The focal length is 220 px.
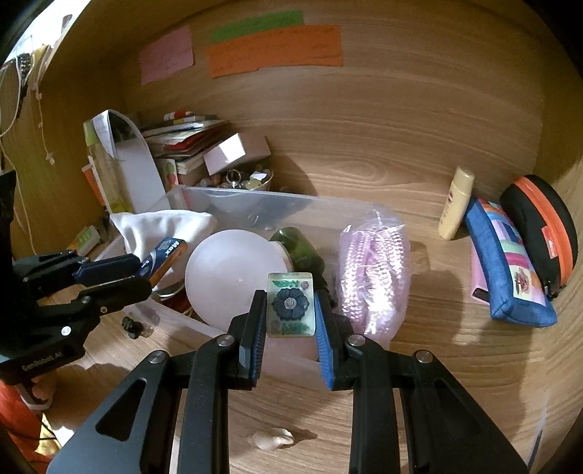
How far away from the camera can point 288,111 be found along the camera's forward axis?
0.928ft

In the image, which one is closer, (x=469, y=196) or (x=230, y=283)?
(x=230, y=283)

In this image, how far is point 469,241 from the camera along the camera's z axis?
10.05 inches

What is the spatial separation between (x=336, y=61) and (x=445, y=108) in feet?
0.502

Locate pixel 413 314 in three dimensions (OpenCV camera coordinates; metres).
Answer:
(0.123, 0.070, 0.188)

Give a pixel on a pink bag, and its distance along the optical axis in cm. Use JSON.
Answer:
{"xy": [372, 270], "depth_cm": 10.0}

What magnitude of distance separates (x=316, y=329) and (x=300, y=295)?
2.1cm

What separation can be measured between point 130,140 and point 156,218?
18.7cm

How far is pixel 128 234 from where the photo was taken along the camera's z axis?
0.542 ft

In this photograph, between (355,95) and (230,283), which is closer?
(230,283)

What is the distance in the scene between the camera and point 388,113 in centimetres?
23.6

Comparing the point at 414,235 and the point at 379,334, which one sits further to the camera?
the point at 414,235

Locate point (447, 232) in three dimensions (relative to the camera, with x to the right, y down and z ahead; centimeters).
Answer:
(22.1, -1.5, 25.5)

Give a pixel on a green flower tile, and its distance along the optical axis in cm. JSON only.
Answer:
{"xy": [290, 305], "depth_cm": 11.2}

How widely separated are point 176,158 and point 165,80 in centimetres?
19.0

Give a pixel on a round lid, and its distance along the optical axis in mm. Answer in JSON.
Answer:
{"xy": [233, 274], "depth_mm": 132}

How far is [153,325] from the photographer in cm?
19.6

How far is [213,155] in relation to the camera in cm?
28.8

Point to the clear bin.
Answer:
(292, 204)

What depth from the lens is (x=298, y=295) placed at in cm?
11.4

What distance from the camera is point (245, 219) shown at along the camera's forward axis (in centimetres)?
26.8
